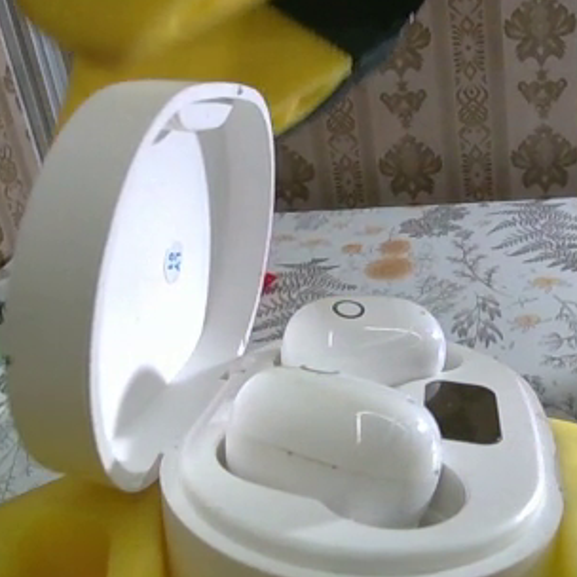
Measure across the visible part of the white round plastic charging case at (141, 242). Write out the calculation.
Real size ≈ 3.5 cm
Edges: (104, 483), (167, 82)
Size in the image = √((167 - 104)² + (483 - 82)²) = 406 px
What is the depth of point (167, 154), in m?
0.084
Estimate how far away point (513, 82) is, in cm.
74.3
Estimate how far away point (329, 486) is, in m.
0.064
